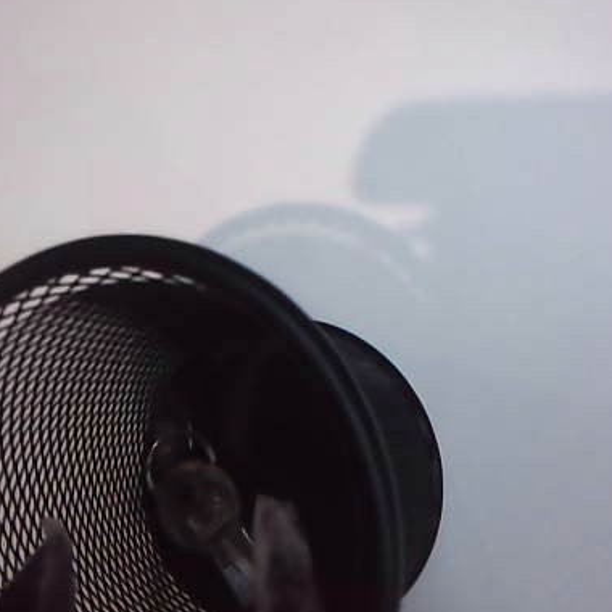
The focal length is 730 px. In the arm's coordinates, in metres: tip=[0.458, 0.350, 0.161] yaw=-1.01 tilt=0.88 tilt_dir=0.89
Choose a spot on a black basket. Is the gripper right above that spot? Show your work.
Black basket: at (66, 438)
Going straight down, the gripper lands at: (335, 507)
Gap right in the picture ≈ -0.054 m
Gap up in the picture ≈ 0.015 m
Picture right, in the arm's axes = (cos(yaw), sin(yaw)) = (cos(-1.01), sin(-1.01)) = (0.532, -0.847)
Picture up, in the arm's axes = (-sin(yaw), cos(yaw)) = (0.847, 0.532)
Move = gap right * picture right + gap up * picture up = -0.054 * (0.532, -0.847) + 0.015 * (0.847, 0.532) = (-0.016, 0.054) m
New position = tip + move = (0.458, 0.350) + (-0.016, 0.054) = (0.442, 0.404) m
Length of the move = sqrt((-0.016)^2 + 0.054^2) = 0.056 m
Lined up (within 0.02 m)? 0.056 >= 0.02, so no
